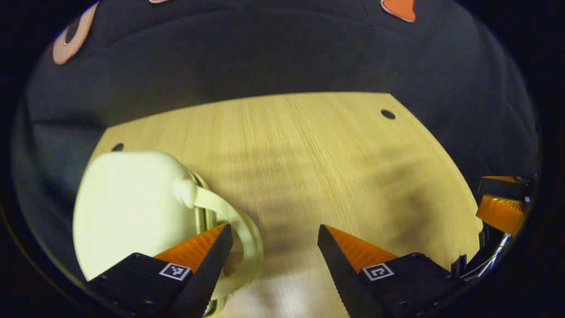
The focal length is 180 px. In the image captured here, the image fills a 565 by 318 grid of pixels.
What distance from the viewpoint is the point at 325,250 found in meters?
0.130

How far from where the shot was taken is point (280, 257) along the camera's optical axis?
248 millimetres

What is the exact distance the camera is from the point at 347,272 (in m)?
0.081

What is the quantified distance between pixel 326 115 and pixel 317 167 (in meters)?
0.205

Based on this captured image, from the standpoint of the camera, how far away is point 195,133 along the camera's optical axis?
422mm

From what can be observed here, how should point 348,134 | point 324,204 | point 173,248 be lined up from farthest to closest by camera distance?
point 348,134, point 324,204, point 173,248

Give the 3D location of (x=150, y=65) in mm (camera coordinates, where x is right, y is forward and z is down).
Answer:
(-287, 249, -233)

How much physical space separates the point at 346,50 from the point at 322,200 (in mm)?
411

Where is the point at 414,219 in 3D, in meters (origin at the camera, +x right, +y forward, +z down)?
(0.297, 0.291, 0.156)

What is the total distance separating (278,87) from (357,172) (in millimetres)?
306

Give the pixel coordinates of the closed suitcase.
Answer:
(128,206)

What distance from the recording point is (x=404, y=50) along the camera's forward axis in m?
0.346

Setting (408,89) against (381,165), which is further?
(408,89)

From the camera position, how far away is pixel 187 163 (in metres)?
0.364

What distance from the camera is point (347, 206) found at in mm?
307

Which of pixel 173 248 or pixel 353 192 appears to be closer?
pixel 173 248

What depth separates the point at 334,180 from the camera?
344 millimetres

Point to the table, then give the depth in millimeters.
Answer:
(309, 162), 378 millimeters

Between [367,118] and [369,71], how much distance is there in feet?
0.555
